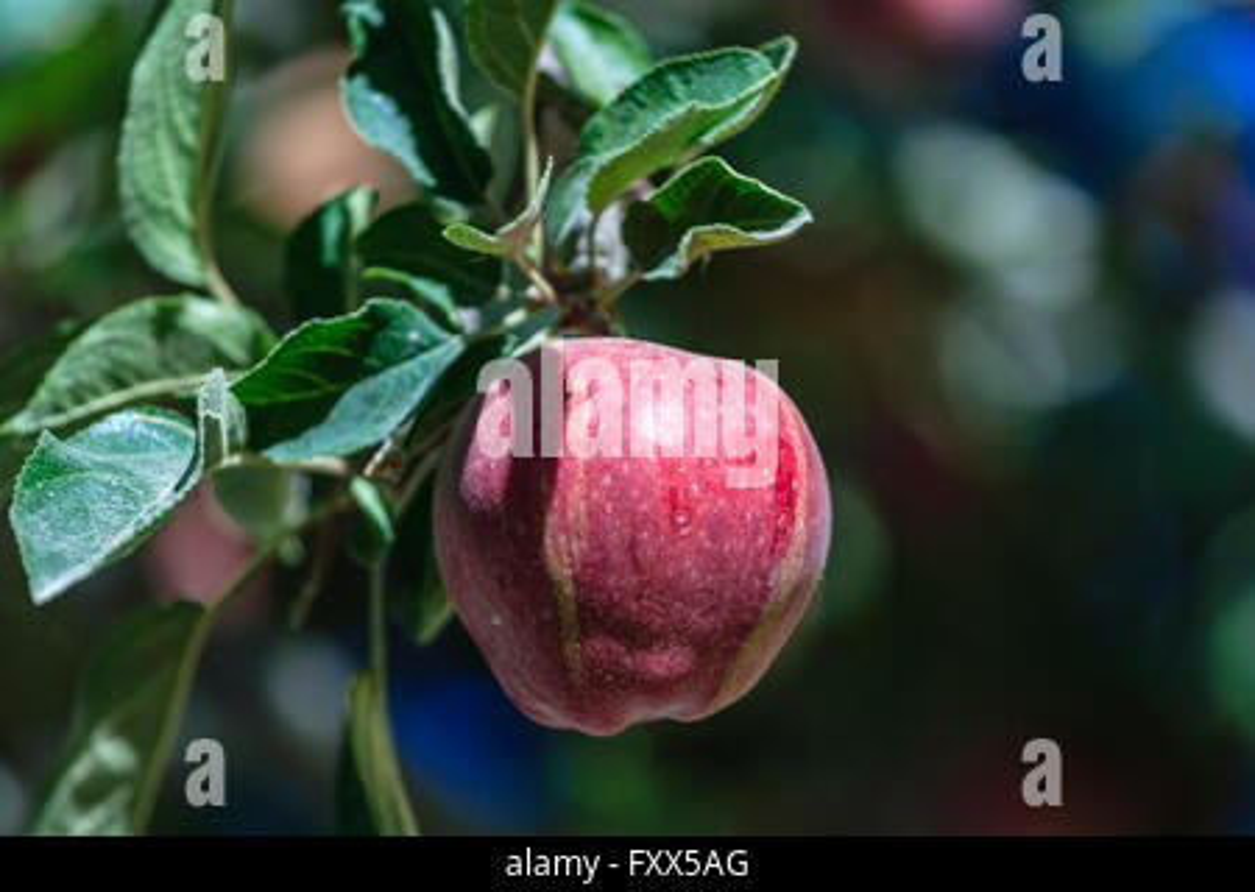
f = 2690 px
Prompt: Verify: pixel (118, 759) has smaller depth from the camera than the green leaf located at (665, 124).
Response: No

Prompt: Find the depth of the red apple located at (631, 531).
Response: Depth: 49.7 centimetres.

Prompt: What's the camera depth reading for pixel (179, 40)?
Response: It's 56.2 centimetres away.

